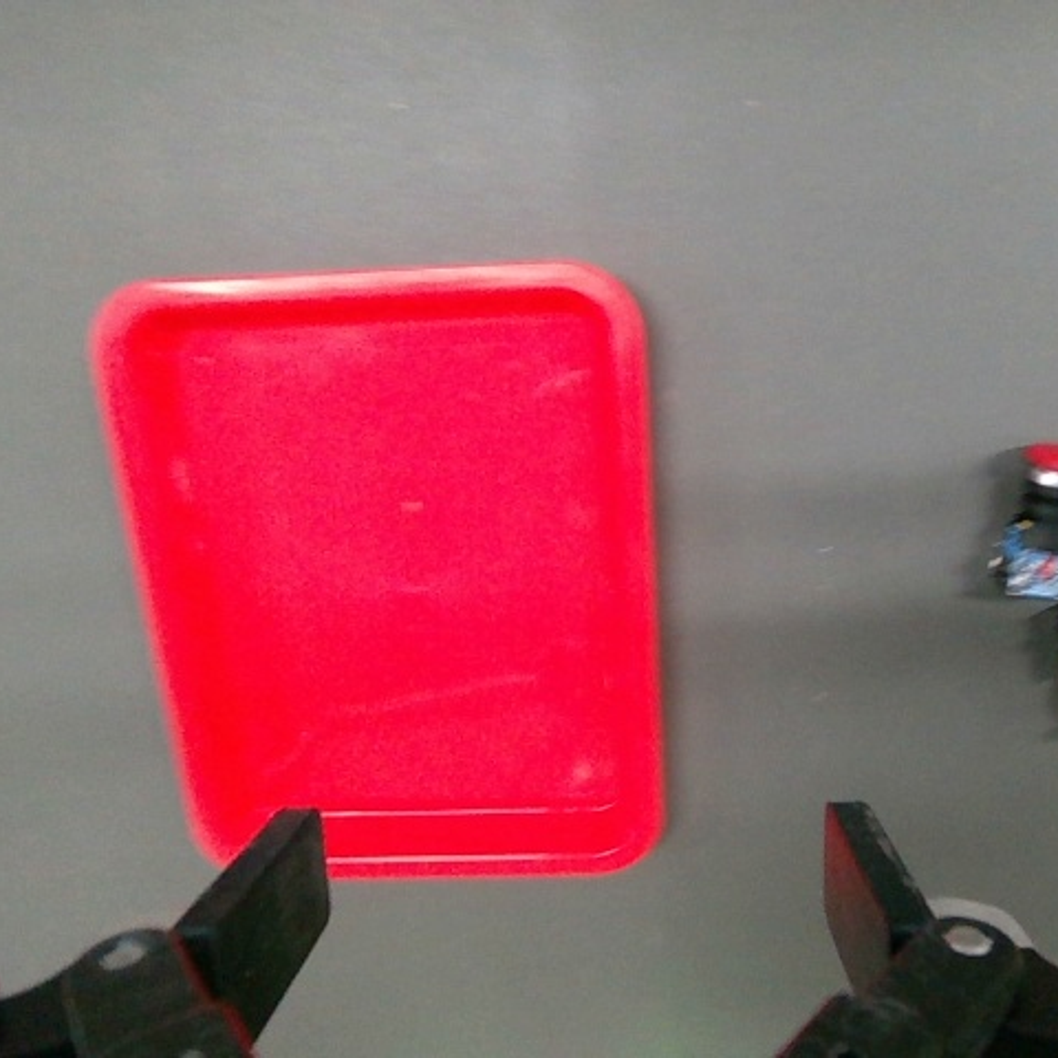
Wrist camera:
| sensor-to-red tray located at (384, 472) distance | 45 cm |
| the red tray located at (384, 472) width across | 27 cm |
